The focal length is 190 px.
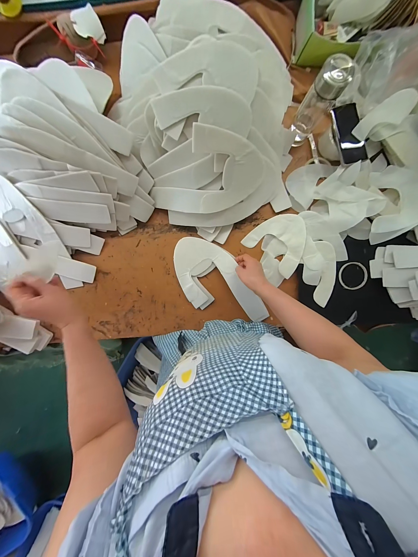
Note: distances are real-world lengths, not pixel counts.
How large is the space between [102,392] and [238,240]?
507 millimetres

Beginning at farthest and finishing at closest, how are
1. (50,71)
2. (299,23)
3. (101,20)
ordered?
(299,23)
(101,20)
(50,71)

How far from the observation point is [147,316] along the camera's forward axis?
61.0 cm

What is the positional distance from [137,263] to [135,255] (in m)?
0.03

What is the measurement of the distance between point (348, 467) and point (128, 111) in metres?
0.76

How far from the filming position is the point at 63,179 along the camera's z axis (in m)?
0.46

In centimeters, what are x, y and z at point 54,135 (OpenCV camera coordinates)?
(-33.8, -31.3, 42.0)

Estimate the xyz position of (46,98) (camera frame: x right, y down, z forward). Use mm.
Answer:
(-355, -392, 417)

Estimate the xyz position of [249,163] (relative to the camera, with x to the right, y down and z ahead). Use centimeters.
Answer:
(9.9, -28.4, 47.4)

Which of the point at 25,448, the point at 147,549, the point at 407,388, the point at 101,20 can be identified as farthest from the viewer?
the point at 25,448

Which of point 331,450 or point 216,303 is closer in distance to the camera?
point 331,450

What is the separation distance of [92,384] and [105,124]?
22.62 inches

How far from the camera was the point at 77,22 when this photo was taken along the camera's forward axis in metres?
0.50

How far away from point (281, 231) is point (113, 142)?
512mm

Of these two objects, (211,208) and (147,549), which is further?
(211,208)

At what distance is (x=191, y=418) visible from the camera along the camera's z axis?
197 mm

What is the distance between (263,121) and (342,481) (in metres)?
0.62

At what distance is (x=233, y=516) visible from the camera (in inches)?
5.57

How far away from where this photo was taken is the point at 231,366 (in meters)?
0.24

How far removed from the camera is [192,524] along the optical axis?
0.454 feet

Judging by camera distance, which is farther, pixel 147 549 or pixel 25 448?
pixel 25 448

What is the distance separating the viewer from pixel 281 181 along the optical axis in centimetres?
57.6

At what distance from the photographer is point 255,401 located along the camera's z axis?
0.649 feet
